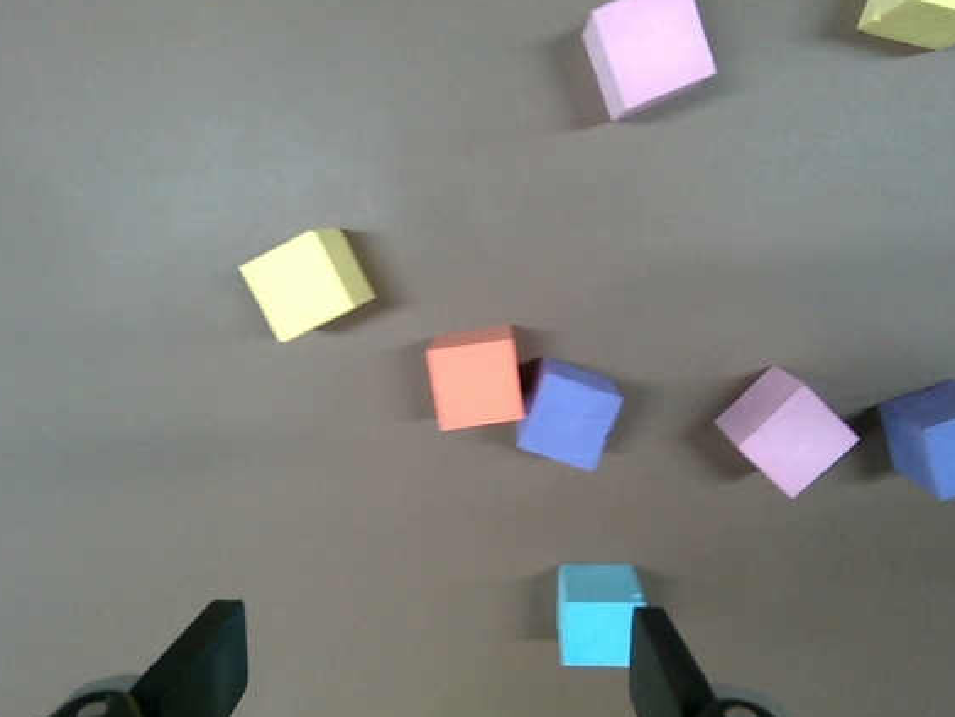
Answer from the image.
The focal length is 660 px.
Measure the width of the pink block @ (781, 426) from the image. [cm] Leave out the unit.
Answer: 8.1
